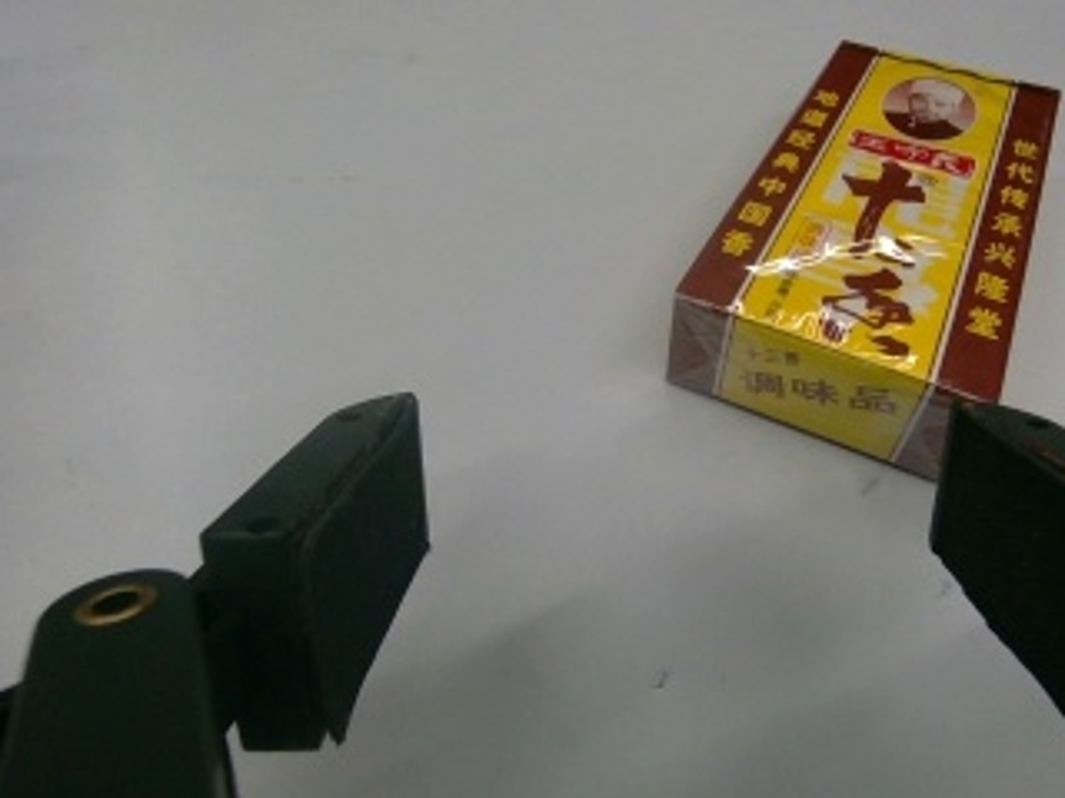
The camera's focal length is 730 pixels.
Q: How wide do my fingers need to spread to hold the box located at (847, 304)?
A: 2.2 in
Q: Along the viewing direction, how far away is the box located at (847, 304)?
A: 5.2 in
